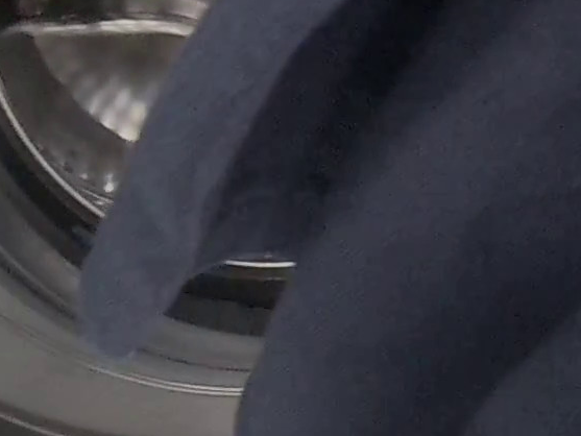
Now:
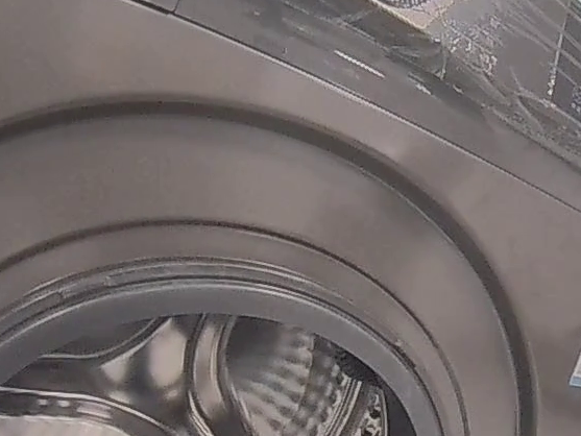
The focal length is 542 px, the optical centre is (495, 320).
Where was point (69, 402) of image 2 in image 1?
out of view
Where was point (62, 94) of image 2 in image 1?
out of view
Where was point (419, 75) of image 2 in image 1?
out of view
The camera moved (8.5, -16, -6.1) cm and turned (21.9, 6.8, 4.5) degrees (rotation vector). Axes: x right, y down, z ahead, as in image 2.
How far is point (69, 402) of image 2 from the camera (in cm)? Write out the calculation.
Same point in image 1: out of view, so can't triangulate
Depth by eye ≈ 42.8 cm
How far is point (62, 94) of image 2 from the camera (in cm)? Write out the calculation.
Same point in image 1: out of view, so can't triangulate
Depth by eye ≈ 15.8 cm
